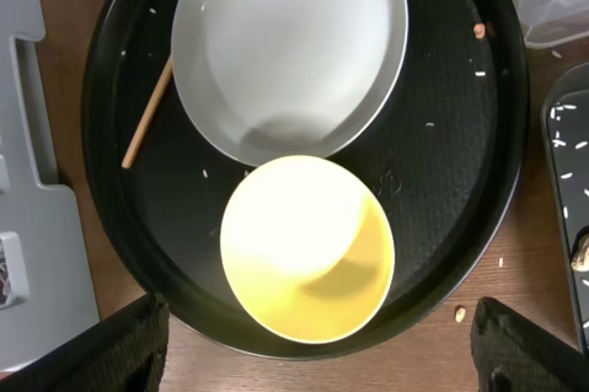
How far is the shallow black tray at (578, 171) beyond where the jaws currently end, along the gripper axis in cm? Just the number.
14.3
